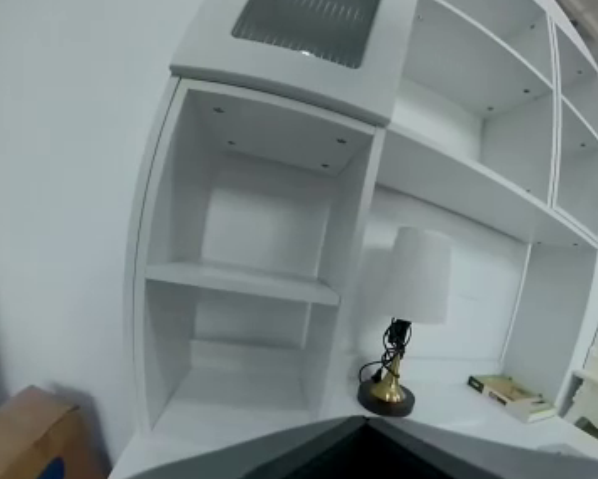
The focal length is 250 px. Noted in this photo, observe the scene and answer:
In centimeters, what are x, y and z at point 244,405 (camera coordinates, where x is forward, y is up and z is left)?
(40.8, -29.5, 11.4)

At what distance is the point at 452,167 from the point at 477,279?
1.421 ft

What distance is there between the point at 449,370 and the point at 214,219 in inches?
29.12

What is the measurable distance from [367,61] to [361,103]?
0.231 feet

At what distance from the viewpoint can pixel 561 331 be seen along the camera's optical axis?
0.438 m

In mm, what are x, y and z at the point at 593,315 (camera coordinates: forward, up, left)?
(699, -309, -1465)

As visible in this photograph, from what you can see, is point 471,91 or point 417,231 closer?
point 417,231

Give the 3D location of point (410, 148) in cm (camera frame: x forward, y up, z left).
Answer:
(36.9, 14.8, -16.6)

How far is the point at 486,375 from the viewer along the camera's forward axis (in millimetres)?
586

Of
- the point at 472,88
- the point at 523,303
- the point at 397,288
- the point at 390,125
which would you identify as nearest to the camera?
the point at 390,125

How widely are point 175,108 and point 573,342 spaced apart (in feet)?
3.237

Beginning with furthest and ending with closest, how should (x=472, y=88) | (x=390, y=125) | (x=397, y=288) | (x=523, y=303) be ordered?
(x=523, y=303), (x=472, y=88), (x=397, y=288), (x=390, y=125)

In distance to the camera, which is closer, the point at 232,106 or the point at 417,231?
the point at 232,106

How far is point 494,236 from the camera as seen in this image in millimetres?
624

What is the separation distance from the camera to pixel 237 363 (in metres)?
0.531

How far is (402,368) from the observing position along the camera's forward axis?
22.42 inches

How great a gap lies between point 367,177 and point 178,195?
0.273m

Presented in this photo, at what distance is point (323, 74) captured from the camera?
1.039ft

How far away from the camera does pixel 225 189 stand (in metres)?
0.557

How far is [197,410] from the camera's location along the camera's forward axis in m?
0.374

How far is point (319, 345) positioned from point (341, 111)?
35.3cm

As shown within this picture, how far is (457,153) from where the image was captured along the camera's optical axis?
1.150 ft

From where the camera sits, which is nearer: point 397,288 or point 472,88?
point 397,288
